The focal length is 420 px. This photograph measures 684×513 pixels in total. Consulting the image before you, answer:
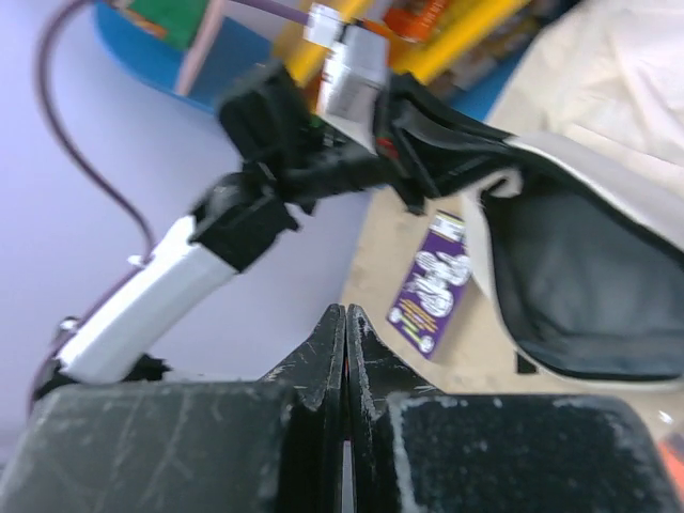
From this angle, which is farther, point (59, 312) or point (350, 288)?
point (350, 288)

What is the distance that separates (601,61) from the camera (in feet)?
1.480

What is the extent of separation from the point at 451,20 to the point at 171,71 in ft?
1.350

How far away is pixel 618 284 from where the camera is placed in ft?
1.323

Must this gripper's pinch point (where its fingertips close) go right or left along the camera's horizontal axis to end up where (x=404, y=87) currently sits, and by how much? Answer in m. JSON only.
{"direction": "right", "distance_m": 0.040}

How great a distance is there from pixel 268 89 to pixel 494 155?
0.568ft

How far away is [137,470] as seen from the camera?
3.0 cm

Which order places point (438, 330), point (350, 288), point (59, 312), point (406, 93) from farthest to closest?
point (350, 288), point (59, 312), point (438, 330), point (406, 93)

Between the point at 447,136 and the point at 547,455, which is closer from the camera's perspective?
the point at 547,455

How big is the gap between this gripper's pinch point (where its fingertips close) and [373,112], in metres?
0.170

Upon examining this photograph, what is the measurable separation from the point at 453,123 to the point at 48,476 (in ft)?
1.048

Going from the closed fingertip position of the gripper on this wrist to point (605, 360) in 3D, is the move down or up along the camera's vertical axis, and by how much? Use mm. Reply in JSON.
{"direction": "down", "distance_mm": 68}

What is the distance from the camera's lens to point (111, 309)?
36.4 centimetres

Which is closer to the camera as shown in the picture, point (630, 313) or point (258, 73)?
point (258, 73)

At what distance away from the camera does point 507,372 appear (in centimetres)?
50.1

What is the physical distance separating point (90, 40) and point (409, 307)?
62.0 cm

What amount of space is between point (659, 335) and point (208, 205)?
1.327 ft

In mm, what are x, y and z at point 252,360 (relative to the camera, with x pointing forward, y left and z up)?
(832, 194, -193)

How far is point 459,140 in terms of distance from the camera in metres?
0.305

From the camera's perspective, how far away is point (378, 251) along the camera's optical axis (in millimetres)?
787

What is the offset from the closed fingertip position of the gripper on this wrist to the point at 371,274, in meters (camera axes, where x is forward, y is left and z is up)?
(0.639, -0.040, -0.002)

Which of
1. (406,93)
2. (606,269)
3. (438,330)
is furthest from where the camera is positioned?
(438,330)

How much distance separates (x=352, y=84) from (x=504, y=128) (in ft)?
1.206

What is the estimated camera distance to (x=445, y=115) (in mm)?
310

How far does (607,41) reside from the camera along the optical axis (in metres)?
0.448

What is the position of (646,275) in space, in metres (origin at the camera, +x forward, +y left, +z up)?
(0.386, -0.275, -0.011)

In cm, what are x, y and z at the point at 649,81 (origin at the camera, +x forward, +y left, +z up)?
(40.7, -29.3, 17.8)
